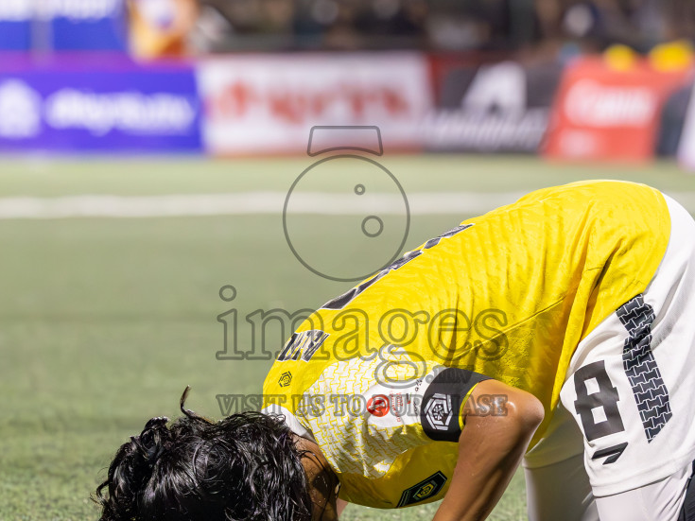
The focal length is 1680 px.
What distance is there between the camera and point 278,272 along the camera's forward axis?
1066 cm

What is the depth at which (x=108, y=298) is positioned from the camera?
31.9 ft

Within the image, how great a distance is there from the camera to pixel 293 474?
3629mm

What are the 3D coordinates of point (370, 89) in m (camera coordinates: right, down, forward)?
(0.32, -2.38, 23.36)

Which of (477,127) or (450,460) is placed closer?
(450,460)

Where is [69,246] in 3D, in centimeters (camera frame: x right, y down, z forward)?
(-206, -10, 1246)

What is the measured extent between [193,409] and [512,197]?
32.9 ft

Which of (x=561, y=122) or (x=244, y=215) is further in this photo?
(x=561, y=122)

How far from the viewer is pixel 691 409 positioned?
392 cm

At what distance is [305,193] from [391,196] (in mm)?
945

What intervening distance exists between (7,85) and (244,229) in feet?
29.0

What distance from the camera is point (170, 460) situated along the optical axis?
3.61 m

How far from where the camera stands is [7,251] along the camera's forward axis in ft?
40.0

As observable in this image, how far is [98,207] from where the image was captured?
1555cm

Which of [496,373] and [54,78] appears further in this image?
[54,78]

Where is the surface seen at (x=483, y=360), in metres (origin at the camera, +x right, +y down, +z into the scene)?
(0.31, 0.23, 3.76)

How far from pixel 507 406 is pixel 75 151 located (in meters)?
18.9

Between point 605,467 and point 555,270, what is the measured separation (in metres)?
0.47

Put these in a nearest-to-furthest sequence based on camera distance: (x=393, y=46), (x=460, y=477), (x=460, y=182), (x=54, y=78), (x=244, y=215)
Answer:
(x=460, y=477) < (x=244, y=215) < (x=460, y=182) < (x=54, y=78) < (x=393, y=46)

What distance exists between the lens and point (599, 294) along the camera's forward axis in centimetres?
390

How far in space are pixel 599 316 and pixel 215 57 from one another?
68.3 feet

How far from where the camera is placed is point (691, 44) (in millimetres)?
25867

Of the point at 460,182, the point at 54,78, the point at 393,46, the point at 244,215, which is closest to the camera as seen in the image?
the point at 244,215
